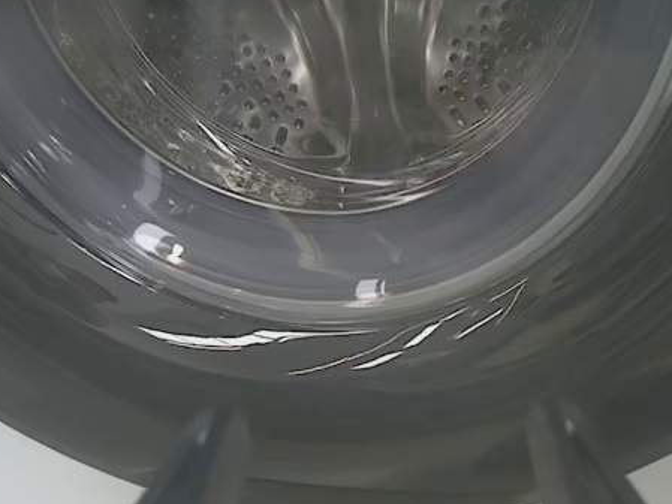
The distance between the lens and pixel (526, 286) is 0.326 m.
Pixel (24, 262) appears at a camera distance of 0.345 m.
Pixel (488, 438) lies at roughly 0.337 m from the camera.
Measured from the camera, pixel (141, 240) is 0.366 m away.
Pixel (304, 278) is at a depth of 0.367 m.
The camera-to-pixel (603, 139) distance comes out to 0.321 m.
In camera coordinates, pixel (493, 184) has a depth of 0.348 m.
